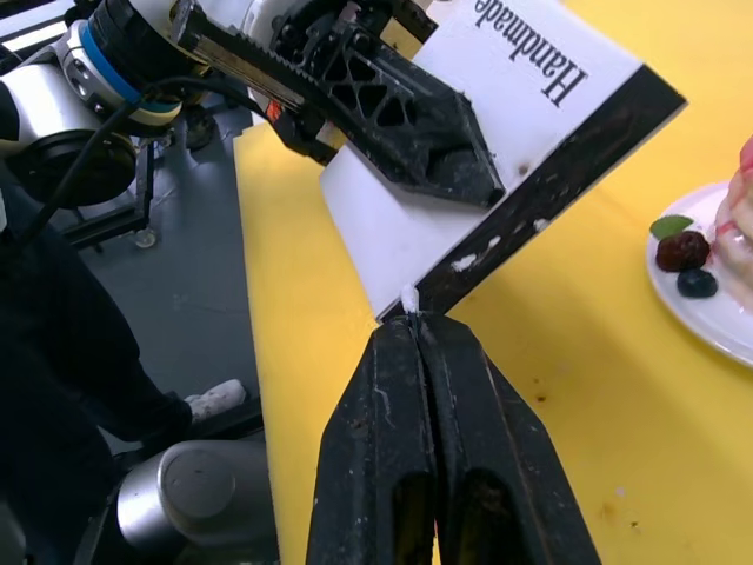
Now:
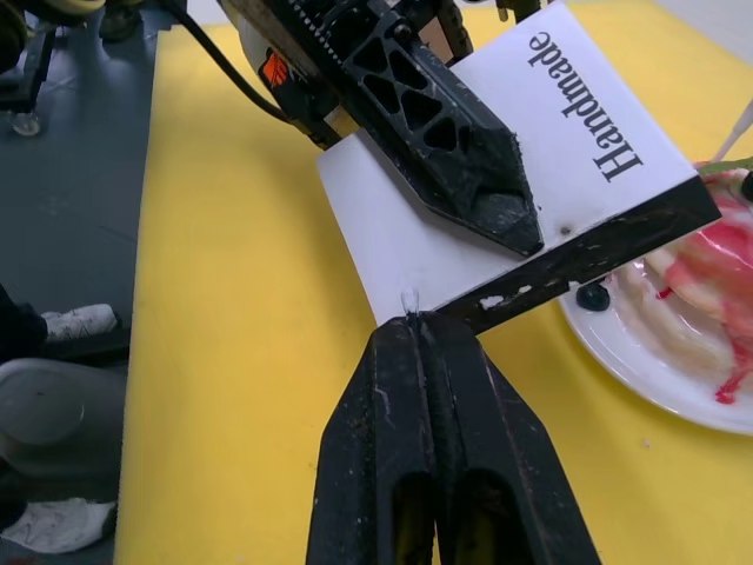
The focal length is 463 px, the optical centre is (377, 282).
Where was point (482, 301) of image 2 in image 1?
moved
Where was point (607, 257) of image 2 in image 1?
moved
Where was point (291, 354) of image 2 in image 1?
hidden
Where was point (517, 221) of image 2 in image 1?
moved
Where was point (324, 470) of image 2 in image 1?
on the gripper
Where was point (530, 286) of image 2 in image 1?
moved
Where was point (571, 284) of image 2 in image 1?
moved
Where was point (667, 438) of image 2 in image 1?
out of view
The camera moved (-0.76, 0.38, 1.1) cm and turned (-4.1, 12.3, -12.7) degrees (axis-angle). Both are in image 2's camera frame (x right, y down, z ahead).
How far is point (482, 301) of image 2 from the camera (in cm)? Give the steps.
Same point in image 1: it moved, so can't triangulate
Estimated depth ≈ 10.8 cm
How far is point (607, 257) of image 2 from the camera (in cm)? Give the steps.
Same point in image 1: it moved, so can't triangulate
Estimated depth ≈ 10.2 cm
